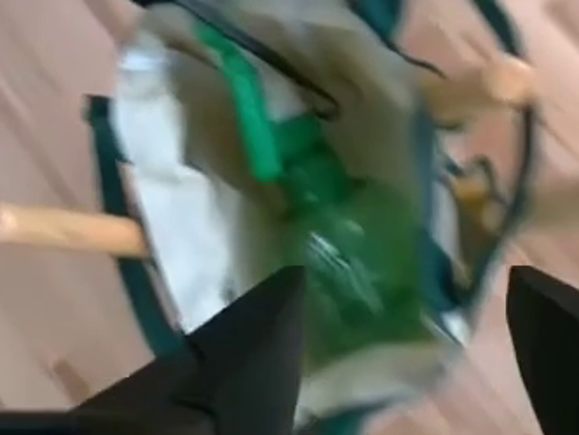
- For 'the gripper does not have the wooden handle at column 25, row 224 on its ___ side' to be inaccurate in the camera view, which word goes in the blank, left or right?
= left
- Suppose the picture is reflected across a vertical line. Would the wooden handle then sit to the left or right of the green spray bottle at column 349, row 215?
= right
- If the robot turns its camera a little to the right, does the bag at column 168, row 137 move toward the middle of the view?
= no
